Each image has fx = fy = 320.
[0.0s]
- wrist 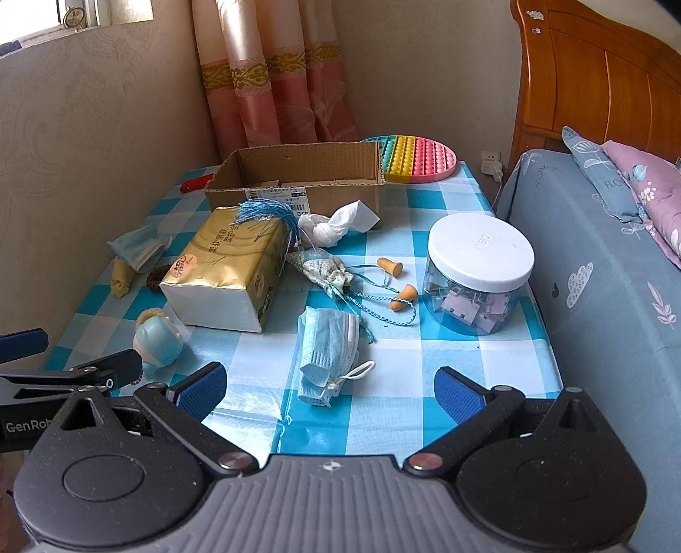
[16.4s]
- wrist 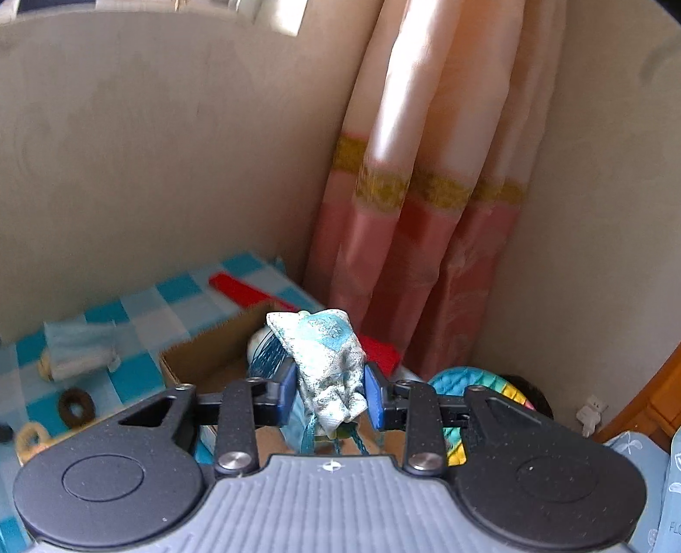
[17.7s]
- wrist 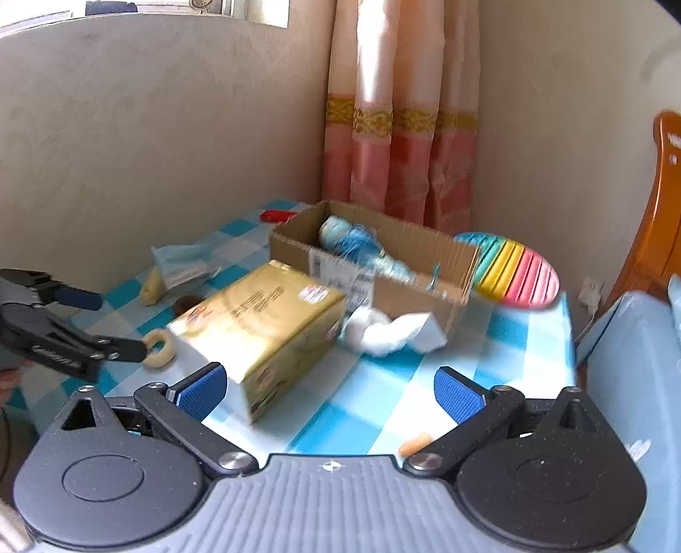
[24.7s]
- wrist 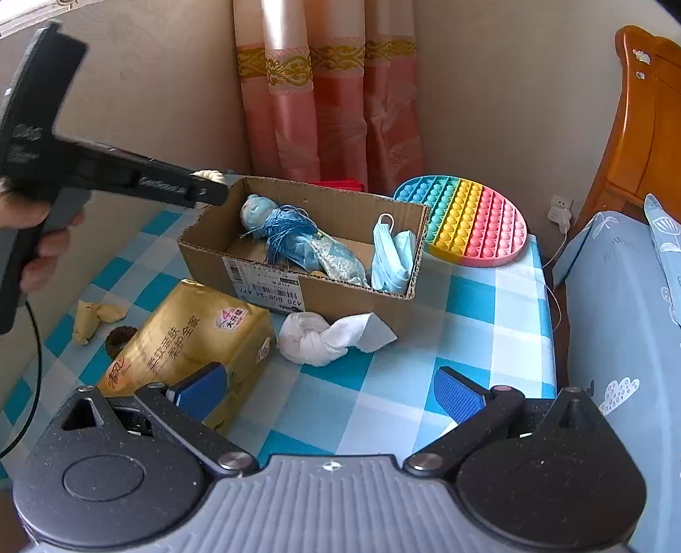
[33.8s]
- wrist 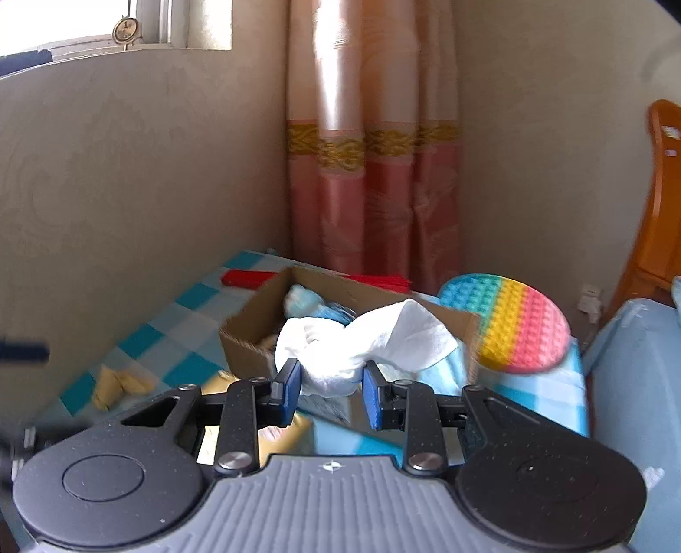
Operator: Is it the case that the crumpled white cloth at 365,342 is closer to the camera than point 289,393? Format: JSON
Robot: {"value": false}
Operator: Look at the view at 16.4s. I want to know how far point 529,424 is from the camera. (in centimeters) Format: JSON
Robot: {"value_cm": 6.7}
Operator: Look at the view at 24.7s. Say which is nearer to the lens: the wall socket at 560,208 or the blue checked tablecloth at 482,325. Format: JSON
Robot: {"value": "blue checked tablecloth"}
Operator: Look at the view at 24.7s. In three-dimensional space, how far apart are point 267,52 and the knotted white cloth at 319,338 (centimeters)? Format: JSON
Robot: {"value_cm": 44.0}
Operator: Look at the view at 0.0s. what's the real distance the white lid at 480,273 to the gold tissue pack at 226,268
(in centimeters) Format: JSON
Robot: {"value_cm": 21.1}
